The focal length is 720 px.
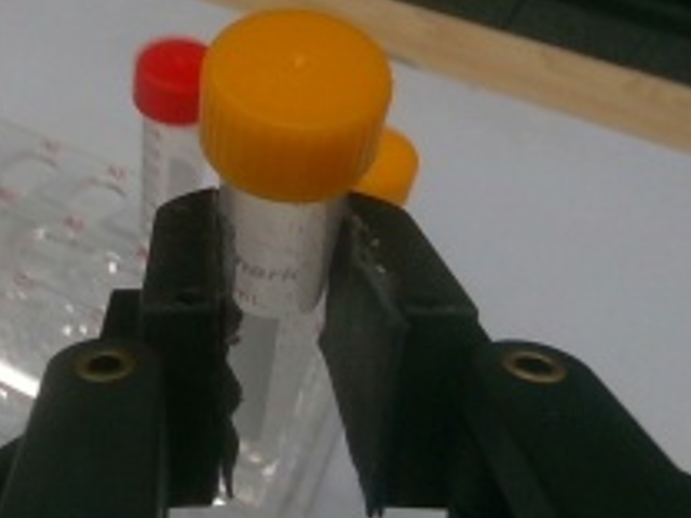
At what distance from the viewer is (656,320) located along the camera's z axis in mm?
314

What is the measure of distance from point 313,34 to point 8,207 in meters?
0.16

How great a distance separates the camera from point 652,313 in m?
0.32

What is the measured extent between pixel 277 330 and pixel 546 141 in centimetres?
30.9

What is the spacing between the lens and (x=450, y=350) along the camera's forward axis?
76mm

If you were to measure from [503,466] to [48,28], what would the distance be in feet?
1.22

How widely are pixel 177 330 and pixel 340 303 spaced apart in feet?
0.08

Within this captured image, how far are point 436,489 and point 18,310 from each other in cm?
13.0

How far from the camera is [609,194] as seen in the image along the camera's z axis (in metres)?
0.36

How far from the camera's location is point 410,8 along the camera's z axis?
0.48 metres

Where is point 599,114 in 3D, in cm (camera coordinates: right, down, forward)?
(13.9, -8.2, 43.6)

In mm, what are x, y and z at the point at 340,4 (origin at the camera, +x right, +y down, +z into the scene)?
(-4, -165, 467)

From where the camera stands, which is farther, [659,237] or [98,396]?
[659,237]

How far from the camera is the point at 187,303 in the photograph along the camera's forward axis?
7.4 centimetres

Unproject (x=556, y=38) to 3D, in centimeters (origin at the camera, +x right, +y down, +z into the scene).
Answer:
(45.4, -49.0, 168.1)

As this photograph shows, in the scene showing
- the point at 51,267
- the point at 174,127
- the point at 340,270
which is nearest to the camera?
the point at 340,270

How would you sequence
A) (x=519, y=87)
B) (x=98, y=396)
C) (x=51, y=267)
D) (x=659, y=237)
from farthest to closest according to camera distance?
(x=519, y=87), (x=659, y=237), (x=51, y=267), (x=98, y=396)

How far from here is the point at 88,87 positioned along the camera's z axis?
338mm

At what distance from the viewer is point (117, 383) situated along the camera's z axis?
0.213 feet

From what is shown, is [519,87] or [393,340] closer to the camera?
[393,340]

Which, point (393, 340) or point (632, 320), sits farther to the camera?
point (632, 320)

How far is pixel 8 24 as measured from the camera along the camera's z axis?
35.8cm

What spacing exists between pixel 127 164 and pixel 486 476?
0.27 meters
